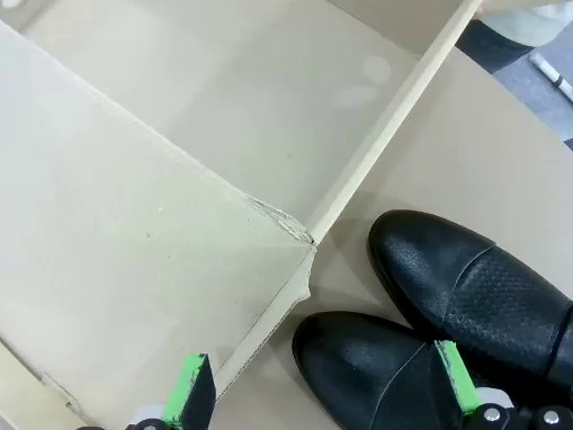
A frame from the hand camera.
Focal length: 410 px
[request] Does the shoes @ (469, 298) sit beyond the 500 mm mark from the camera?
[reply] No
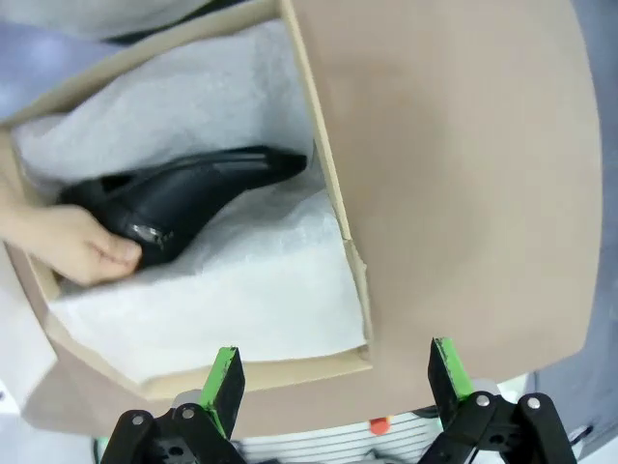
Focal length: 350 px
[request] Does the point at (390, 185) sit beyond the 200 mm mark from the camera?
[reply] Yes
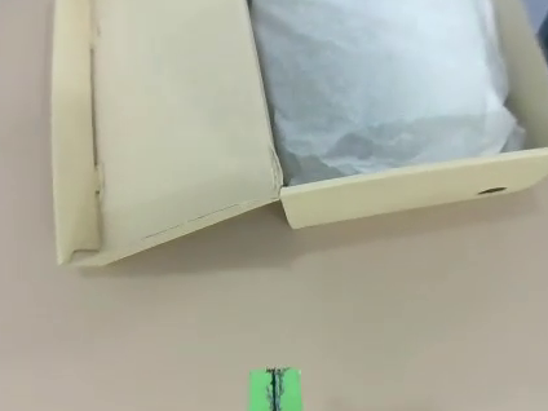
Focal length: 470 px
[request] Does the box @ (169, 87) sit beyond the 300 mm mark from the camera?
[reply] Yes
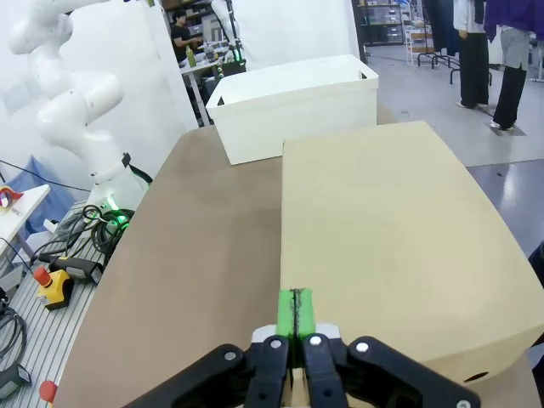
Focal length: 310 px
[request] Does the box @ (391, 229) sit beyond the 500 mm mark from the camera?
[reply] No
